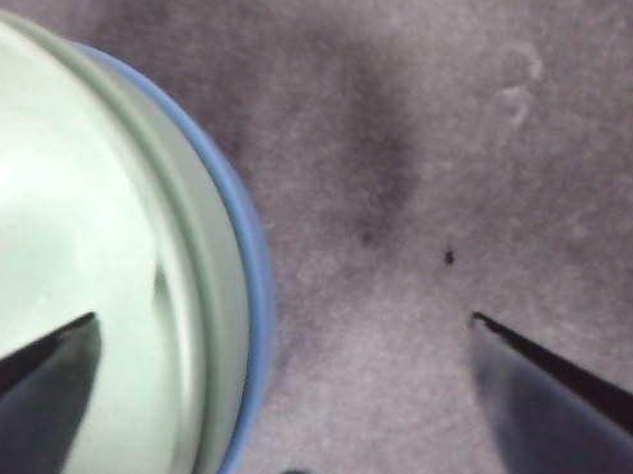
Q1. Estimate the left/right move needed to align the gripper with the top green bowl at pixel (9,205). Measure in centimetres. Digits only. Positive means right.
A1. -8.1

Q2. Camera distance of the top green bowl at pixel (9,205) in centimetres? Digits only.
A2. 17.0

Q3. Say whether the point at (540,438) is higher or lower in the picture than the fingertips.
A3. lower

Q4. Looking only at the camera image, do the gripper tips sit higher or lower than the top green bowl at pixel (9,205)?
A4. lower

